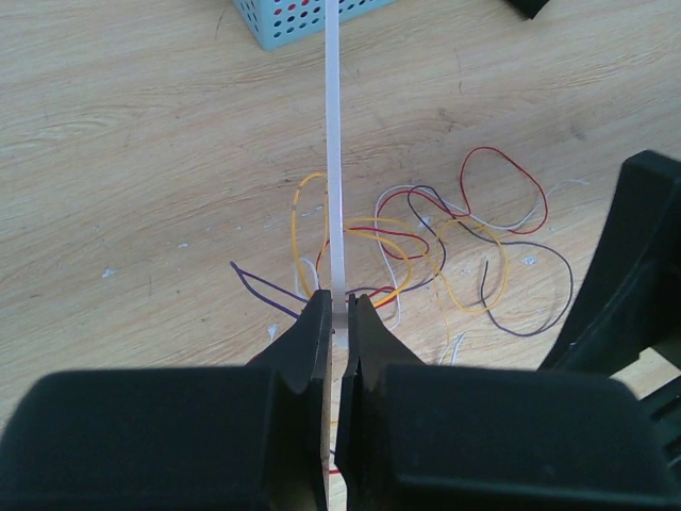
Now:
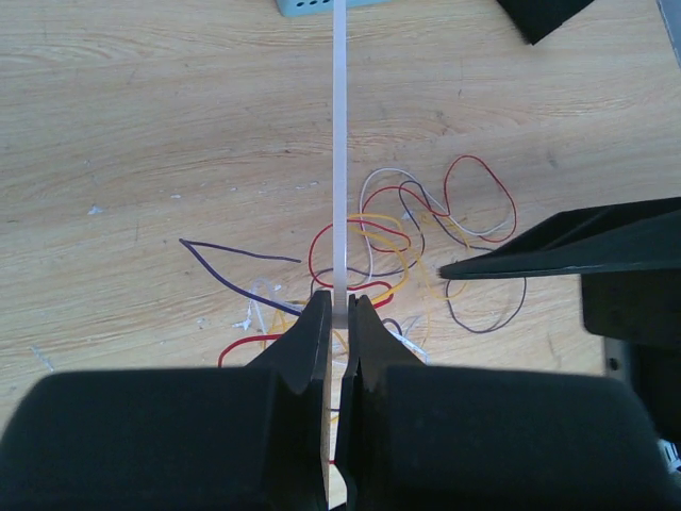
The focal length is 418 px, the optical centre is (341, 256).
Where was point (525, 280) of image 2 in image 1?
[570, 270]
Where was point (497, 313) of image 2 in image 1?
[545, 311]
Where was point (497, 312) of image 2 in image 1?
[545, 310]
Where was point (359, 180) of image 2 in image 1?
[366, 196]
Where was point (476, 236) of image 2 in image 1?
[505, 231]
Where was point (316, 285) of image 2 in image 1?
hidden
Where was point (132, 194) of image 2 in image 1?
[141, 250]
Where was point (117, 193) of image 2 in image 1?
[127, 252]
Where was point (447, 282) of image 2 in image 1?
[480, 286]
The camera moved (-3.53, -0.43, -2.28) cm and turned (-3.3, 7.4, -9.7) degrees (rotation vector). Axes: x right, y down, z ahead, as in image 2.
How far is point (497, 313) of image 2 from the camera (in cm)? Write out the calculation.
Match in image 1: (545, 311)
Lens distortion: small
With the camera's turn undone = (545, 311) rotated by (3.3, -7.4, 9.7) degrees = (471, 312)
Parallax in x = 471 - 497 = -26 px
Pixels from centre = 471 - 341 = 130 px
Depth = (focal length * move right - pixels from centre * move ahead) / parallax = (418 * (-3.53) - 130 * (-2.28)) / (-26) = (-1475.54 - (-296.4)) / (-26) = -1179.14 / (-26) = 45.4 cm
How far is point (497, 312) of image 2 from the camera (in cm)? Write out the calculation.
Match in image 1: (545, 310)
Lens distortion: small
With the camera's turn undone = (545, 310) rotated by (3.3, -7.4, 9.7) degrees = (472, 311)
Parallax in x = 472 - 497 = -25 px
Pixels from centre = 472 - 341 = 131 px
Depth = (focal length * move right - pixels from centre * move ahead) / parallax = (418 * (-3.53) - 131 * (-2.28)) / (-25) = (-1475.54 - (-298.68)) / (-25) = -1176.86 / (-25) = 47.1 cm
